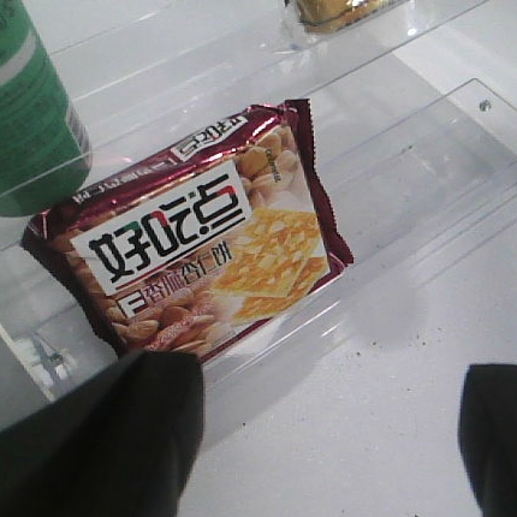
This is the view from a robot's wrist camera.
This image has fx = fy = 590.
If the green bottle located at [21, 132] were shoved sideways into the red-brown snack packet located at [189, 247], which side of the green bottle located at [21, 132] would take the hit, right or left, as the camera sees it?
right
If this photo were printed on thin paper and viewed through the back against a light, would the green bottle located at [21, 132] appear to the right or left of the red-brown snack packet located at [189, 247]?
right
